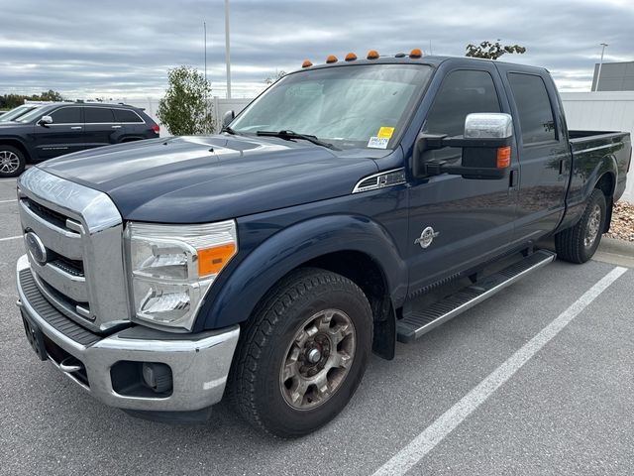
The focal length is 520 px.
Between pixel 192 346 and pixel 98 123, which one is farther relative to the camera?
pixel 98 123

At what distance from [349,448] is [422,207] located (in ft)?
4.40

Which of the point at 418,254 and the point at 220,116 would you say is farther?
the point at 220,116

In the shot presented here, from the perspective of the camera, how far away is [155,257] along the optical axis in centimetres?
204

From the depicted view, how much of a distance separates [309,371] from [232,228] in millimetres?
897

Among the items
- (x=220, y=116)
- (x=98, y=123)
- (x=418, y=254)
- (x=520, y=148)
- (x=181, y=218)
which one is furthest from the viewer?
(x=220, y=116)

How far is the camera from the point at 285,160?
2.61m

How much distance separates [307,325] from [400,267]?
27.2 inches

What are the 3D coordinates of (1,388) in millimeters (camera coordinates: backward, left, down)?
(-3016, 1839, 875)

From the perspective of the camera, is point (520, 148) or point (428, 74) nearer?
point (428, 74)

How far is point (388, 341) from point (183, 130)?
1306 cm

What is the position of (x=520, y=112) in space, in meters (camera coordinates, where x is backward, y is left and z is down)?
(-3.92, -1.54, -0.95)

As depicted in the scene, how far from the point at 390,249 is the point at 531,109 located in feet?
7.07

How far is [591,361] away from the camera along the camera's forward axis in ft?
11.3

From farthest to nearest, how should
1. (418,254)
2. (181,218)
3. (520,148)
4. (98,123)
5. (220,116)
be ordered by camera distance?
(220,116) > (98,123) > (520,148) > (418,254) > (181,218)

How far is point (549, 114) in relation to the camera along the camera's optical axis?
170 inches

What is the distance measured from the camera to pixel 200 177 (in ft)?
7.54

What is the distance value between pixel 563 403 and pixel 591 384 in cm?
35

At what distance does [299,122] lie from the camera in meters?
3.36

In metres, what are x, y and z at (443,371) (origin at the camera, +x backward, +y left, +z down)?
(-3.29, -0.80, 0.85)

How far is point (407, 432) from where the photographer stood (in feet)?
8.70

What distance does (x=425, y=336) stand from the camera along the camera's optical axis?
3770 millimetres

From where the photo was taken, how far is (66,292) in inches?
92.0
